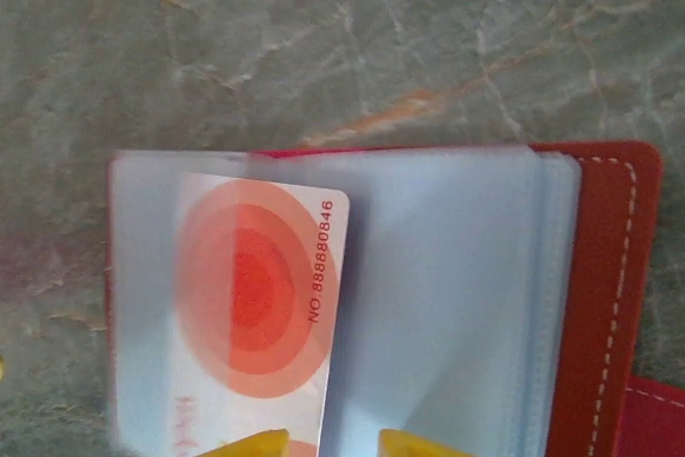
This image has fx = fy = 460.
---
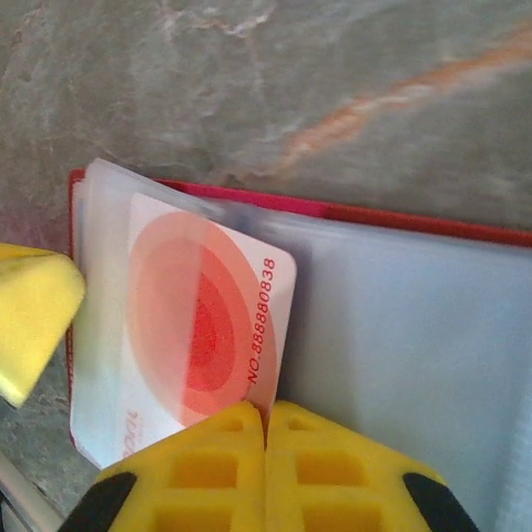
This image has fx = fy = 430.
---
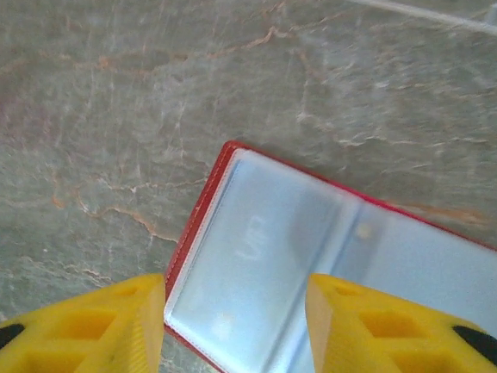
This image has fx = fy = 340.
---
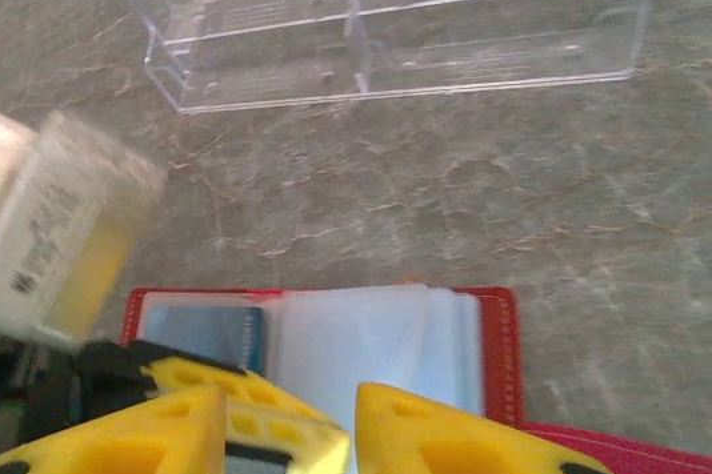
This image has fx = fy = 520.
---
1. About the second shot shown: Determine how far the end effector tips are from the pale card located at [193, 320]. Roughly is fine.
The pale card located at [193, 320] is 3 cm away.
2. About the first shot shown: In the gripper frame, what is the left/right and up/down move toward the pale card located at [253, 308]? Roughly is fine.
That's 2 cm left and 2 cm up.
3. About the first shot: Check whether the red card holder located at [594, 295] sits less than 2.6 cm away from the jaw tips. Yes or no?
no
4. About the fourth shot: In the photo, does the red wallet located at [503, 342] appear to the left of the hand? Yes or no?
no
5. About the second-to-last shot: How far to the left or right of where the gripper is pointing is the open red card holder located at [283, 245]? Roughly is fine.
It comes to 2 cm right.
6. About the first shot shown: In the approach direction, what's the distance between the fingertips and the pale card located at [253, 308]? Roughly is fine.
3 cm forward.
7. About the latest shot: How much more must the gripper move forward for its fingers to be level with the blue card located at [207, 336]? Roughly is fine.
Approx. 10 cm.
